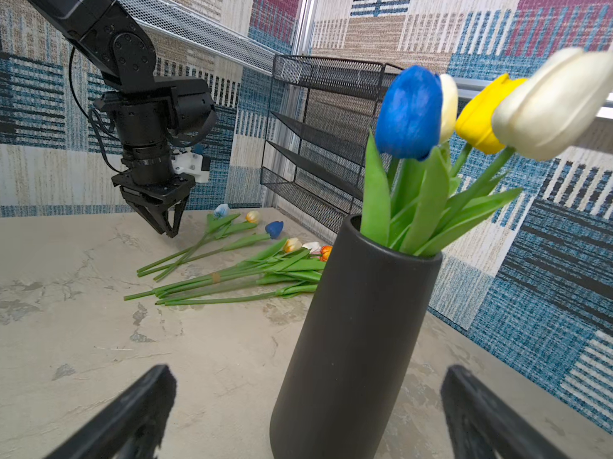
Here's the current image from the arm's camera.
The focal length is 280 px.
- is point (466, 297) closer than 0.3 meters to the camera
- no
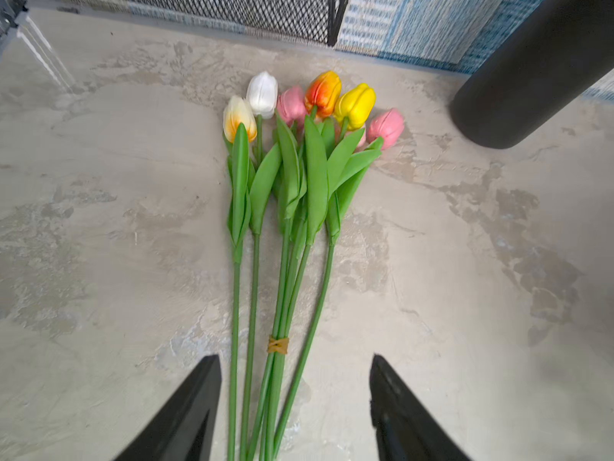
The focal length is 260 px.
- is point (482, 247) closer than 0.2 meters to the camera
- no
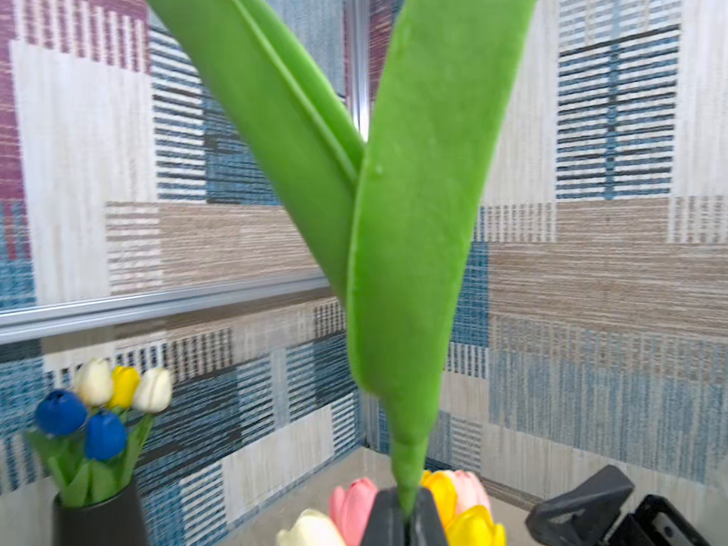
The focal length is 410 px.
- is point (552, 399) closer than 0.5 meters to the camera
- no
